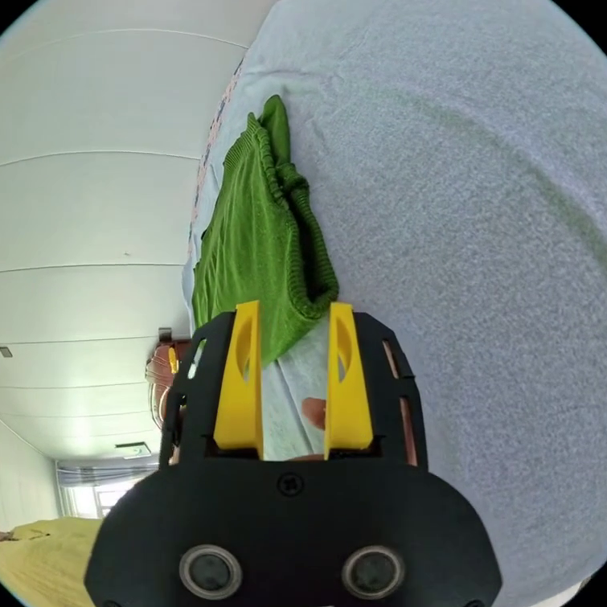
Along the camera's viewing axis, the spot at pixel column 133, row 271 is 108 cm out.
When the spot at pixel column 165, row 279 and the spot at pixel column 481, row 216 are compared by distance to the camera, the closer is the spot at pixel column 481, row 216.
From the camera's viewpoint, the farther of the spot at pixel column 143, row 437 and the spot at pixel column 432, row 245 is the spot at pixel column 143, row 437.
